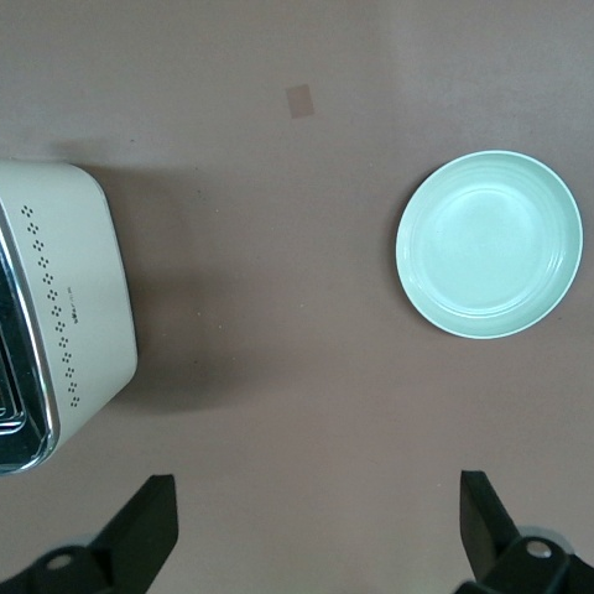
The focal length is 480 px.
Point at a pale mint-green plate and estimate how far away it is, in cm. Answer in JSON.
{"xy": [489, 234], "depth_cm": 51.8}
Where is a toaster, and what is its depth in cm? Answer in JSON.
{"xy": [43, 339], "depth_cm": 36.4}
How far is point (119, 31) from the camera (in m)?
0.465
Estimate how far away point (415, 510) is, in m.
0.607
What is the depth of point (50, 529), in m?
0.597
